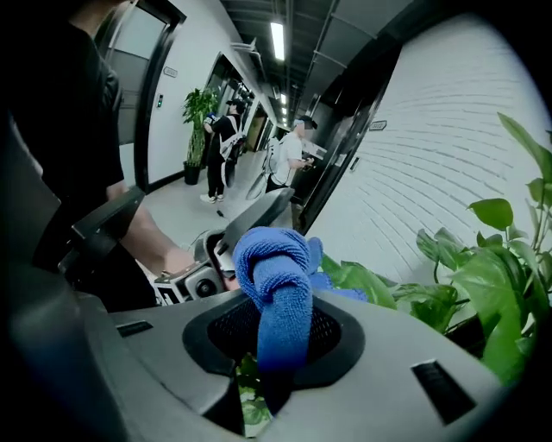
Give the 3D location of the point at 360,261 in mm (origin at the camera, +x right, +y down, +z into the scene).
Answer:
(604, 290, 821)

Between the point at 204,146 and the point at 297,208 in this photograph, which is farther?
the point at 297,208

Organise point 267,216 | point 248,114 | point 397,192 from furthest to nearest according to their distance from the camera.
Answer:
point 248,114 > point 397,192 > point 267,216

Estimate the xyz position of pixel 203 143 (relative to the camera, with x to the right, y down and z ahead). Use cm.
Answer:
(-131.6, -139.2, 196.7)

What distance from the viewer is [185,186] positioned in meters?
2.184

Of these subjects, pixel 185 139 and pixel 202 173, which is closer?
pixel 185 139

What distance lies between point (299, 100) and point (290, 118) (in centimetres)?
95.8

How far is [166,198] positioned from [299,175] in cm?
286.3

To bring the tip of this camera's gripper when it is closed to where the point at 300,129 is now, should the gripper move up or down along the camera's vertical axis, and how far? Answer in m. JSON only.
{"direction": "up", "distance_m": 1.207}

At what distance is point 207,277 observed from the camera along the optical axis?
119mm

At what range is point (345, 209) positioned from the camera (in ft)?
3.981

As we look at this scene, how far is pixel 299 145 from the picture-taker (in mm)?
1448

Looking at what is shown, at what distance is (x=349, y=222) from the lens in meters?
1.087

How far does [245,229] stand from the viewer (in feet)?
0.415

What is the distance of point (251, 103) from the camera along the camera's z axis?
362.2 centimetres

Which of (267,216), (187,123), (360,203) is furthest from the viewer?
(187,123)

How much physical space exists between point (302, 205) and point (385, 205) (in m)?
2.709

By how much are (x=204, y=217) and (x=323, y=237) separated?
171.6 centimetres

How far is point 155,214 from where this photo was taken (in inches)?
58.37

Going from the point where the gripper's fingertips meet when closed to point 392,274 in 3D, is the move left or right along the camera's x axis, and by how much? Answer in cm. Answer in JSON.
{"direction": "right", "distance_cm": 65.0}

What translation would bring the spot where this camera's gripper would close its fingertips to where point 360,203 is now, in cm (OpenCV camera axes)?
(73.4, -20.7, 91.6)

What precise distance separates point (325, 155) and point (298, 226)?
5.923 ft

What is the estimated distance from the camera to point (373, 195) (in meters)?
0.882

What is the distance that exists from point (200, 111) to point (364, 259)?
2.739 meters

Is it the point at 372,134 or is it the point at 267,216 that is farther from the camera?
the point at 372,134

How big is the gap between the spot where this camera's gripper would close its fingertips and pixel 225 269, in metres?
0.066

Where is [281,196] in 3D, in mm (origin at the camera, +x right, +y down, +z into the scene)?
(4, -22, 117)
